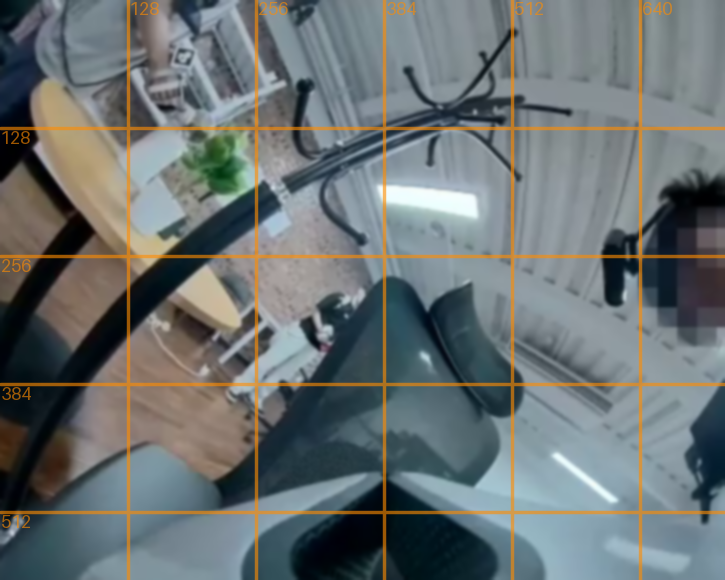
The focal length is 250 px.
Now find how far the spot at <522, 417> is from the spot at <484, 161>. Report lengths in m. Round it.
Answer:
3.3 m.
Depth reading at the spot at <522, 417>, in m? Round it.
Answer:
2.9 m.
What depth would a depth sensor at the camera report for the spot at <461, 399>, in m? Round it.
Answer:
0.4 m.
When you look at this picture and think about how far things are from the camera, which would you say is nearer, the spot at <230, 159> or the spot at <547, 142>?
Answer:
The spot at <230, 159>.
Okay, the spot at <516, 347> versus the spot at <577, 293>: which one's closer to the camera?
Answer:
The spot at <577, 293>.
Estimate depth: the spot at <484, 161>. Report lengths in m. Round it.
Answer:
1.9 m.
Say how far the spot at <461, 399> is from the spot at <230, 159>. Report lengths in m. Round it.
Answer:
0.7 m.
